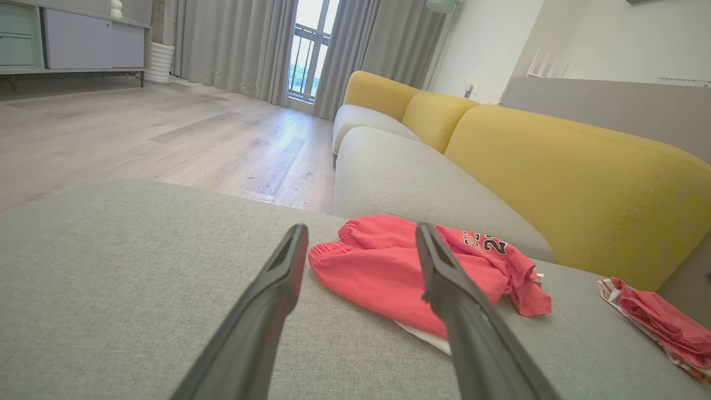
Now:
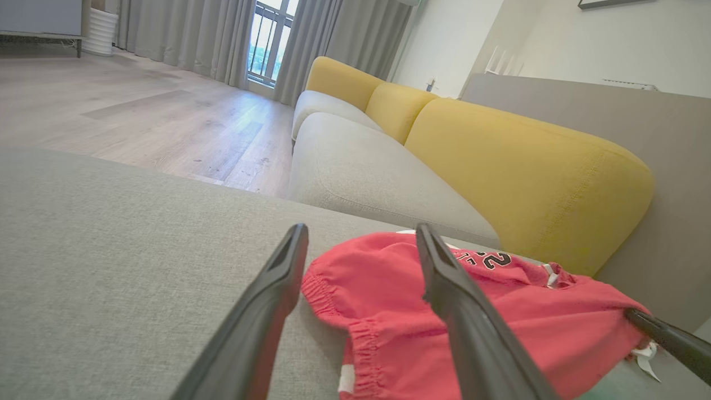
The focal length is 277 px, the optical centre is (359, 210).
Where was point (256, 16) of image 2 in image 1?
[295, 37]
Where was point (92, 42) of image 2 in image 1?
[153, 72]
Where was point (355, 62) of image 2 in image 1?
[390, 73]
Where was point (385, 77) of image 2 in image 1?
[420, 86]
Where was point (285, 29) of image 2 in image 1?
[323, 47]
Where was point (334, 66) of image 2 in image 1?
[370, 80]
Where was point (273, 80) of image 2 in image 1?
[312, 97]
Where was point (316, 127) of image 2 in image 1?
[359, 142]
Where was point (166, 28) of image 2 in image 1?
[215, 55]
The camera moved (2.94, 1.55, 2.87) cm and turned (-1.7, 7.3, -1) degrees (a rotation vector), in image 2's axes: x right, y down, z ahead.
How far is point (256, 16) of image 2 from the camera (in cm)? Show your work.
Same point in image 1: (295, 37)
Lens distortion: small
Without the rotation = (295, 37) rotated by (1.7, -7.3, 1) degrees = (258, 17)
Parallax in x = 258 - 256 = 2 px, too small to triangulate
Depth ~ 308.7 cm
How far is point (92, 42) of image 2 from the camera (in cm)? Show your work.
Same point in image 1: (153, 72)
Lens distortion: too large to triangulate
Depth ~ 216.7 cm
